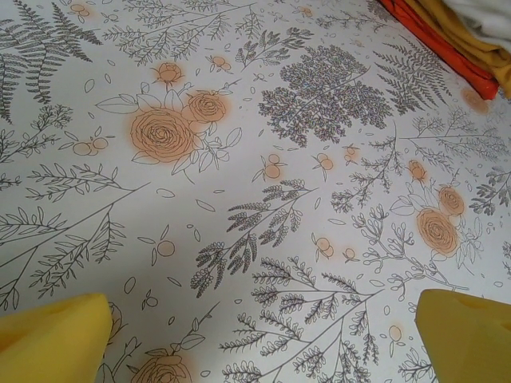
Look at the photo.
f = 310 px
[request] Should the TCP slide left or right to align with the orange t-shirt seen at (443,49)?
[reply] For alignment with the orange t-shirt seen at (443,49), the direction of travel is right.
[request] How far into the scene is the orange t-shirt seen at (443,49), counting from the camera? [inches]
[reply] Measured from the camera, the orange t-shirt seen at (443,49) is 14.9 inches away.
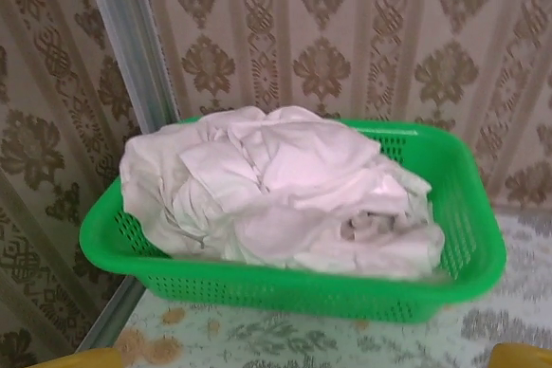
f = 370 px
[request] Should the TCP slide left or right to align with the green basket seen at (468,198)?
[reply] For alignment with the green basket seen at (468,198), the direction of travel is right.
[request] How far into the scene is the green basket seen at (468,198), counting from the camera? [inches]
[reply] Measured from the camera, the green basket seen at (468,198) is 14.1 inches away.
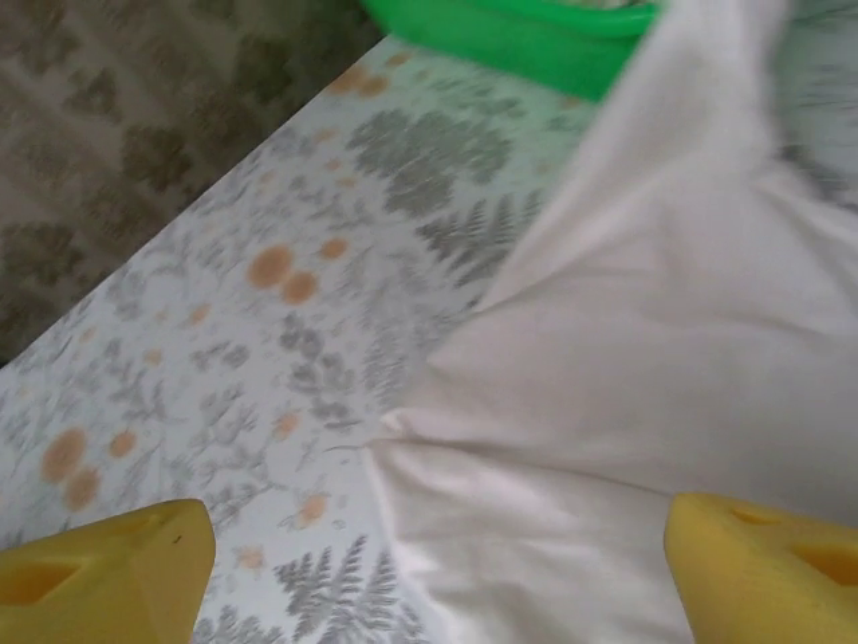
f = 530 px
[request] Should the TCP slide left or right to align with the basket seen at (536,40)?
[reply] For alignment with the basket seen at (536,40), the direction of travel is right.
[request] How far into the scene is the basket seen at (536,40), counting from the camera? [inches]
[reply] Measured from the camera, the basket seen at (536,40) is 13.6 inches away.
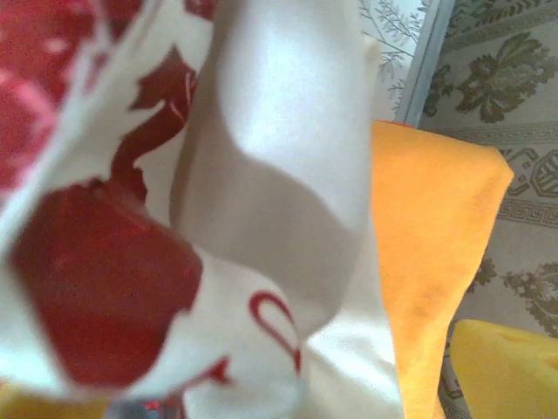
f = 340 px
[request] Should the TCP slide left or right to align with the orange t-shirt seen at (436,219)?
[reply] For alignment with the orange t-shirt seen at (436,219), the direction of travel is right.
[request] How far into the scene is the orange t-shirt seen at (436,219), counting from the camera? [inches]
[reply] Measured from the camera, the orange t-shirt seen at (436,219) is 6.7 inches away.
